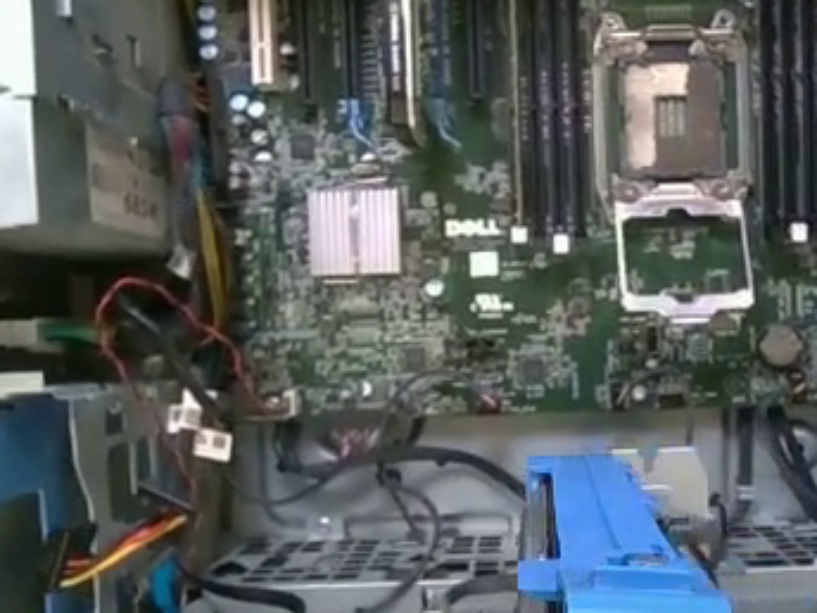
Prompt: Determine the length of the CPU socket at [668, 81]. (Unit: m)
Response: I'd guess 0.147 meters.

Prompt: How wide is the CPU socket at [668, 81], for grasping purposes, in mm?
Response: Close to 74 millimeters.

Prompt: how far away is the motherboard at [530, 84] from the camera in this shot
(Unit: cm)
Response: The camera is 45.5 centimeters from the motherboard at [530, 84].

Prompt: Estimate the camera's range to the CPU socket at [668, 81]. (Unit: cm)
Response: Looks like 45.7 centimeters.

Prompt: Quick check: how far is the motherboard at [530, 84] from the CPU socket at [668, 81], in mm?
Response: Just about 68 millimeters.

